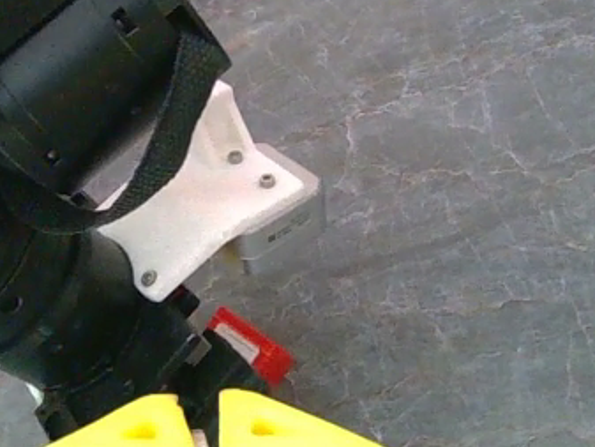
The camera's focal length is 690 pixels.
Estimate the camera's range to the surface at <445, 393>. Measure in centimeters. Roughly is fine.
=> 29 centimeters
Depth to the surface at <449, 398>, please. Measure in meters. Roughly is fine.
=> 0.29 meters
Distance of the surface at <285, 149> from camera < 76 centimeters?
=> yep
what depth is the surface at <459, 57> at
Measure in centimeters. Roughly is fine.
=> 37 centimeters
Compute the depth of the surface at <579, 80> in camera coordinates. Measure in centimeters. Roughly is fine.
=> 33 centimeters
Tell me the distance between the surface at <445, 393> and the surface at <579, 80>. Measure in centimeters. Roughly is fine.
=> 16 centimeters
